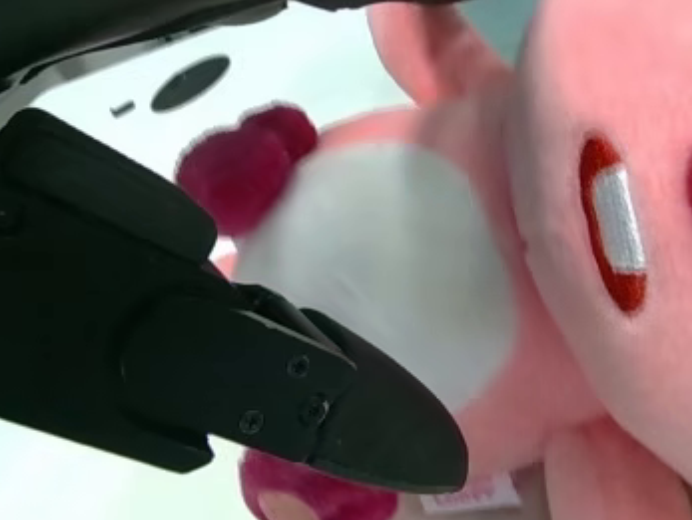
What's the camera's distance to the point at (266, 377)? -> 102 mm
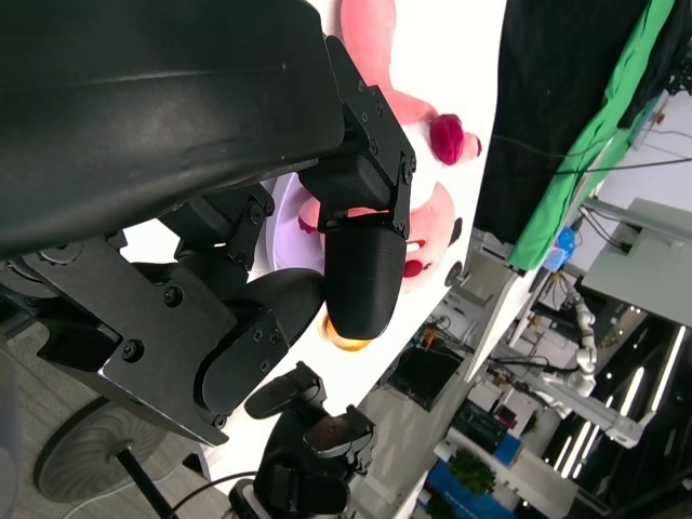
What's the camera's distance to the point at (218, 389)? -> 91 mm
